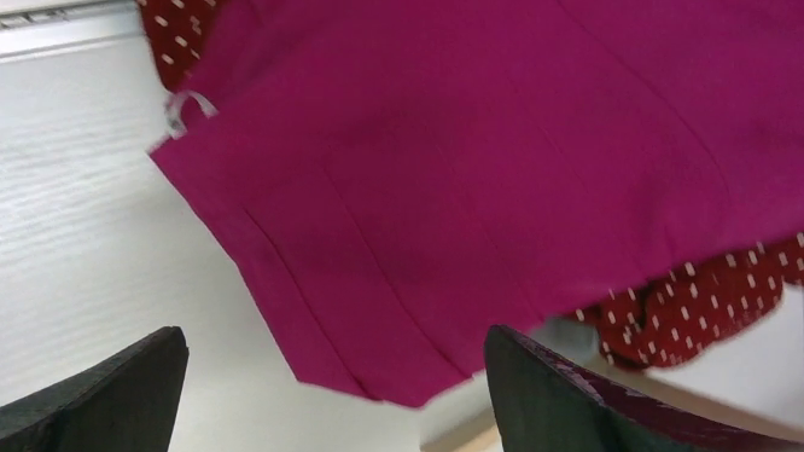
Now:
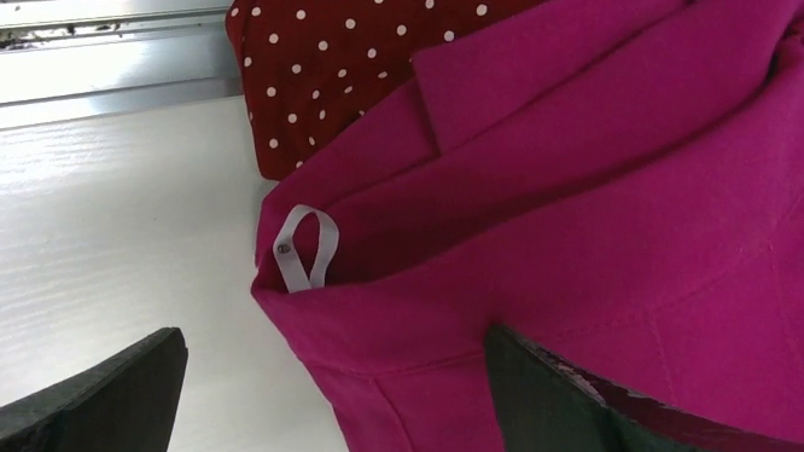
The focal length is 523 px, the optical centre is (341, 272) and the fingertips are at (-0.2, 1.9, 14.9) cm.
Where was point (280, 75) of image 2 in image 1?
[165, 9]
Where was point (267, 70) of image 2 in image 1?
[156, 8]
